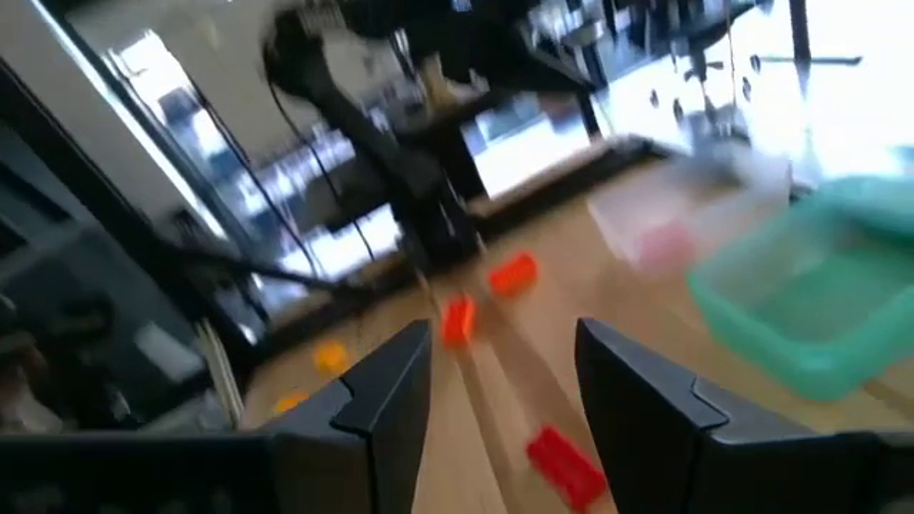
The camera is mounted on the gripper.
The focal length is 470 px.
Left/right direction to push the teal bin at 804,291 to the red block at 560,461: left.
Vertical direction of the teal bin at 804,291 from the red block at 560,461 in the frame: up
